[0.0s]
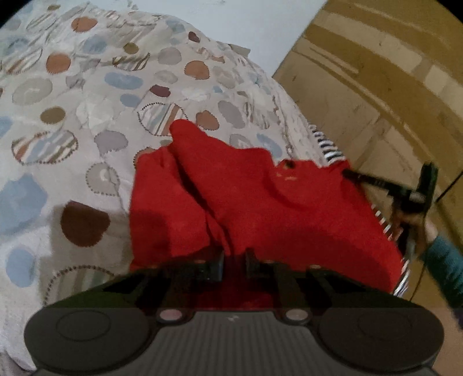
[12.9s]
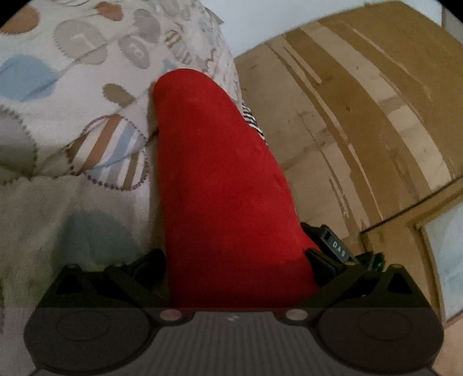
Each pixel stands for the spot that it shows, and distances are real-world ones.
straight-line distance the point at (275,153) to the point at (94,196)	901 mm.
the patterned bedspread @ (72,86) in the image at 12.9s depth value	110 mm.
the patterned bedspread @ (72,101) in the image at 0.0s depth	214 mm.
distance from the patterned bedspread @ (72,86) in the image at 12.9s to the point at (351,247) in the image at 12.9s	838 mm.
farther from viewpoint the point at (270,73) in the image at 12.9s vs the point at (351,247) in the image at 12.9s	The point at (270,73) in the image at 12.9s.
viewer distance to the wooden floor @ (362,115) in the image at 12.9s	770 mm.
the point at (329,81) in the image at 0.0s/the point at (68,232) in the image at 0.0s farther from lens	The point at (329,81) in the image at 0.0s.
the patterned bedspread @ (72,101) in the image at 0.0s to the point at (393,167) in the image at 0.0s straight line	1062 mm.
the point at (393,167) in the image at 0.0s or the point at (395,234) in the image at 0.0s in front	The point at (395,234) in the image at 0.0s.
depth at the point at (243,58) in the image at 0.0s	660 mm.
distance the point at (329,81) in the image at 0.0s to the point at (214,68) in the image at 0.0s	904 mm.
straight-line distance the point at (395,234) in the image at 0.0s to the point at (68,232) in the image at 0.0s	480 mm.
